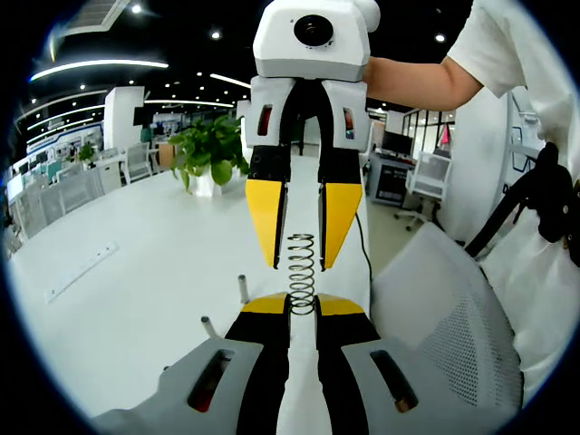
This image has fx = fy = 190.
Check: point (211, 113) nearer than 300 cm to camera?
No

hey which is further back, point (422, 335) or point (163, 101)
point (163, 101)

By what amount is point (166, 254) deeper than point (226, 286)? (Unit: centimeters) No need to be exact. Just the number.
5

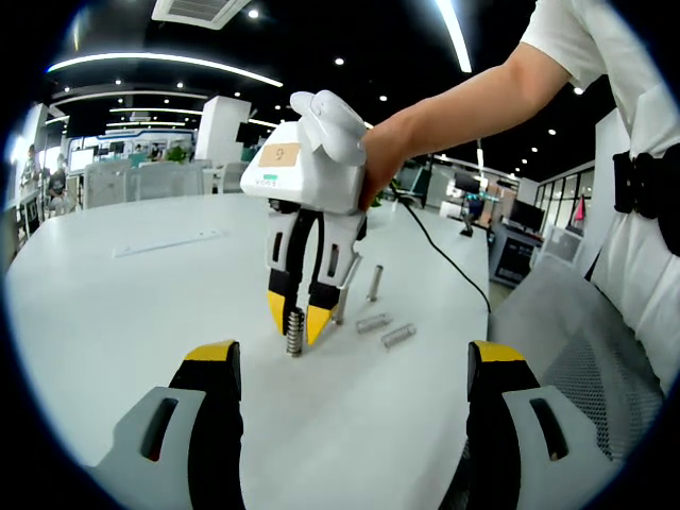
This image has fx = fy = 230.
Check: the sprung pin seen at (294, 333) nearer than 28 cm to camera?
Yes

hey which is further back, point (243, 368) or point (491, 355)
point (243, 368)

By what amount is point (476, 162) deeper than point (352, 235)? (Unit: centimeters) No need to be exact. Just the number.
519

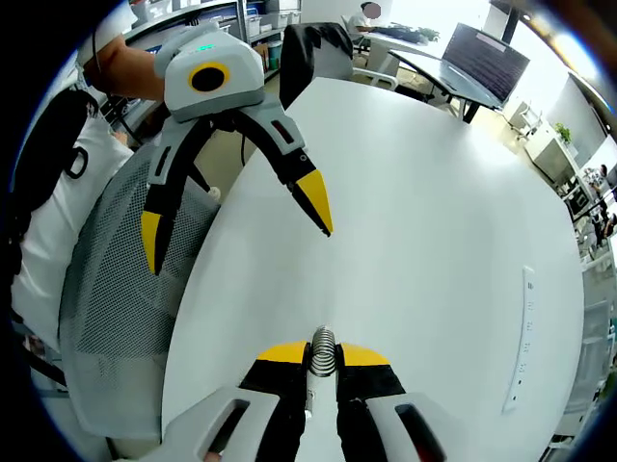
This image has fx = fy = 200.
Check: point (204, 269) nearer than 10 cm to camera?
No

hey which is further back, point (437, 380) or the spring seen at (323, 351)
point (437, 380)

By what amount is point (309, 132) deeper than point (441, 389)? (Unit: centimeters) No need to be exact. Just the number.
15

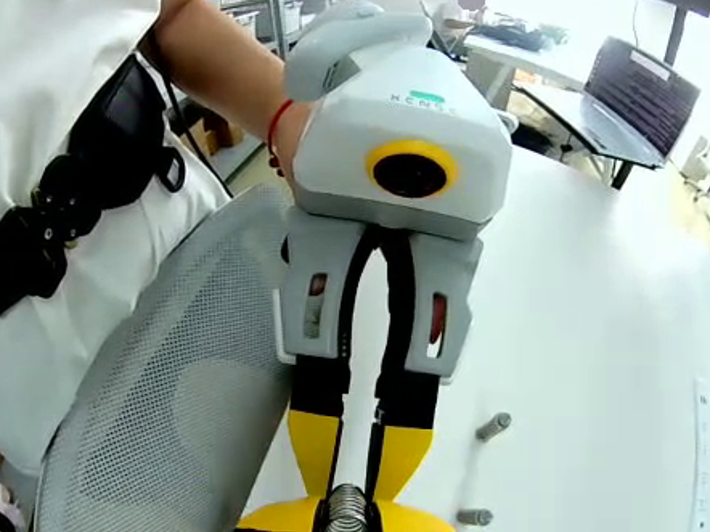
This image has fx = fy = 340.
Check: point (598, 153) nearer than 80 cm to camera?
Yes

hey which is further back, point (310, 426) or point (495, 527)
point (495, 527)

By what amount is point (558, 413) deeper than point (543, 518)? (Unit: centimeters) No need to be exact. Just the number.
7

